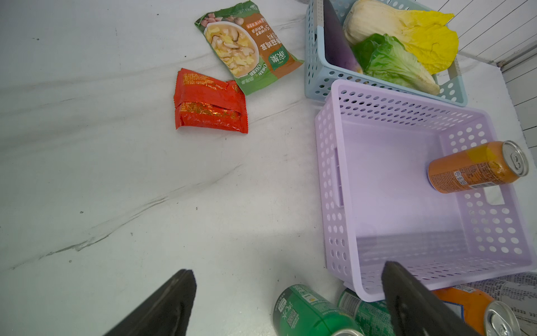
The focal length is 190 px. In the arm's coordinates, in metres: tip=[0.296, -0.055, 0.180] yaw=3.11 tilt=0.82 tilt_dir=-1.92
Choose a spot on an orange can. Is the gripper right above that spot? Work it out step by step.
Orange can: pixel (493, 163)
Going straight down, the gripper lands at: (235, 247)
Offset right in the image ≈ 0.351 m
Offset up in the image ≈ 0.106 m
Image right, in the arm's axes = (cos(yaw), sin(yaw)) = (cos(3.11), sin(3.11)) = (-1.000, 0.032)
Image up, in the arm's axes = (-sin(yaw), cos(yaw)) = (-0.032, -1.000)
Move = offset right * image right + offset up * image up = 0.351 * (-1.000, 0.032) + 0.106 * (-0.032, -1.000) = (-0.354, -0.095) m
New position = tip + move = (0.296, -0.055) + (-0.354, -0.095) = (-0.058, -0.150) m
Length of the move = sqrt((-0.354)^2 + (-0.095)^2) = 0.367 m
Lined up (within 0.02 m)? 0.367 >= 0.02, so no
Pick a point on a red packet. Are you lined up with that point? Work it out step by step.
Red packet: pixel (209, 100)
Going straight down, the gripper lands at: (235, 247)
Offset right in the image ≈ -0.049 m
Offset up in the image ≈ 0.180 m
Image right, in the arm's axes = (cos(yaw), sin(yaw)) = (cos(3.11), sin(3.11)) = (-1.000, 0.032)
Image up, in the arm's axes = (-sin(yaw), cos(yaw)) = (-0.032, -1.000)
Move = offset right * image right + offset up * image up = -0.049 * (-1.000, 0.032) + 0.180 * (-0.032, -1.000) = (0.043, -0.182) m
New position = tip + move = (0.296, -0.055) + (0.043, -0.182) = (0.339, -0.237) m
Length of the move = sqrt(0.043^2 + (-0.182)^2) = 0.187 m
Lined up (within 0.02 m)? 0.187 >= 0.02, so no
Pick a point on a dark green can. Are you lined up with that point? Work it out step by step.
Dark green can: pixel (304, 314)
Going straight down, the gripper lands at: (235, 247)
Offset right in the image ≈ 0.062 m
Offset up in the image ≈ -0.054 m
Image right, in the arm's axes = (cos(yaw), sin(yaw)) = (cos(3.11), sin(3.11)) = (-1.000, 0.032)
Image up, in the arm's axes = (-sin(yaw), cos(yaw)) = (-0.032, -1.000)
Move = offset right * image right + offset up * image up = 0.062 * (-1.000, 0.032) + (-0.054) * (-0.032, -1.000) = (-0.060, 0.056) m
New position = tip + move = (0.296, -0.055) + (-0.060, 0.056) = (0.236, 0.001) m
Length of the move = sqrt((-0.060)^2 + 0.056^2) = 0.082 m
Lined up (within 0.02 m)? 0.082 >= 0.02, so no
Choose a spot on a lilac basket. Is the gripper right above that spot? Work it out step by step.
Lilac basket: pixel (457, 239)
Going straight down, the gripper lands at: (235, 247)
Offset right in the image ≈ 0.408 m
Offset up in the image ≈ 0.004 m
Image right, in the arm's axes = (cos(yaw), sin(yaw)) = (cos(3.11), sin(3.11)) = (-1.000, 0.032)
Image up, in the arm's axes = (-sin(yaw), cos(yaw)) = (-0.032, -1.000)
Move = offset right * image right + offset up * image up = 0.408 * (-1.000, 0.032) + 0.004 * (-0.032, -1.000) = (-0.408, 0.009) m
New position = tip + move = (0.296, -0.055) + (-0.408, 0.009) = (-0.112, -0.046) m
Length of the move = sqrt((-0.408)^2 + 0.009^2) = 0.408 m
Lined up (within 0.02 m)? 0.408 >= 0.02, so no
